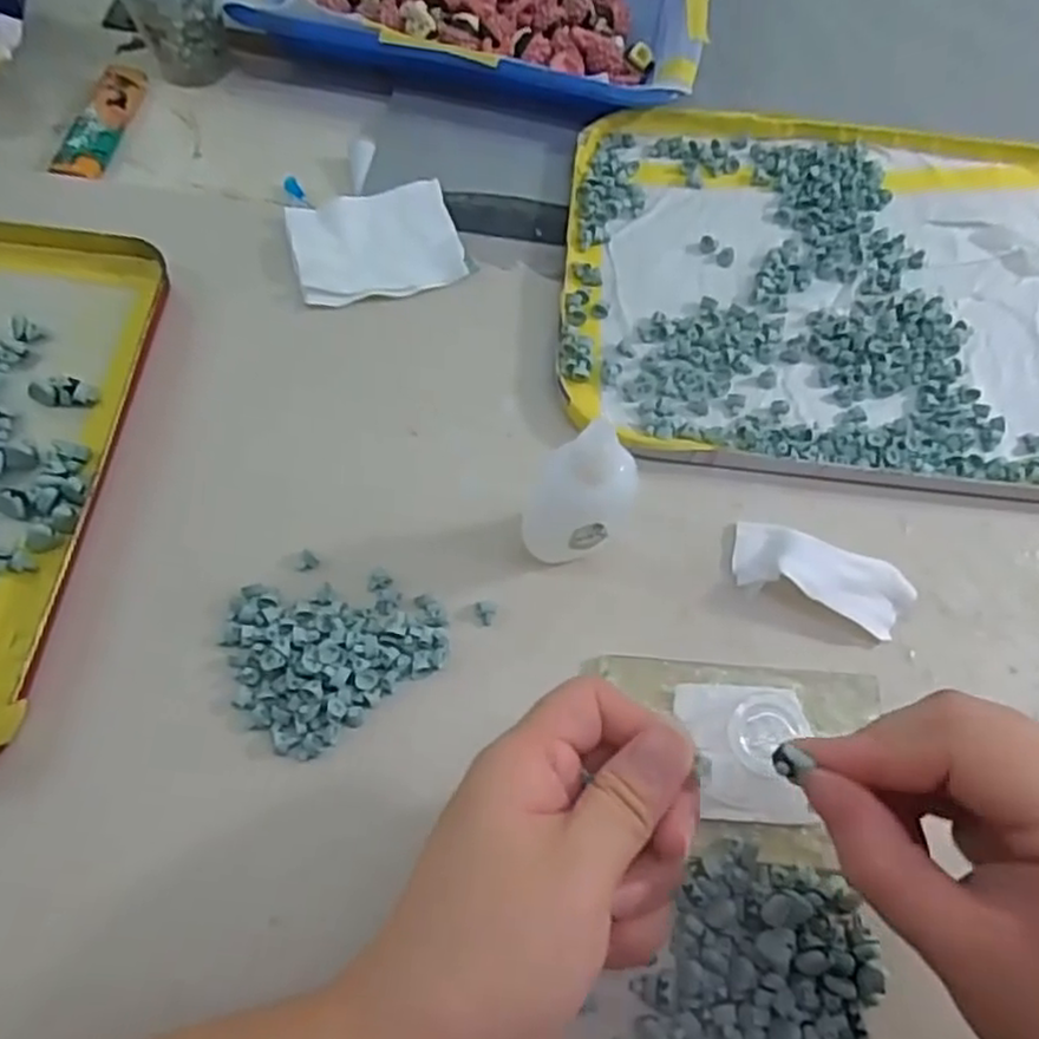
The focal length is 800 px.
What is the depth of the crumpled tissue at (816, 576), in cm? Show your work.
Edge pixels: (733, 530), (915, 602)
Real size ≈ 7.8 cm
Size in the image = √((915 - 733)² + (602 - 530)²) = 196 px
Depth = focal length × real size / size in the image = 800 × 7.8 / 196 = 31.8 cm
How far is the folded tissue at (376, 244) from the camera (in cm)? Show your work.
Edge pixels: (294, 269), (458, 234)
Real size ≈ 8.0 cm
Size in the image = √((458 - 294)² + (269 - 234)²) = 168 px
Depth = focal length × real size / size in the image = 800 × 8.0 / 168 = 38.1 cm
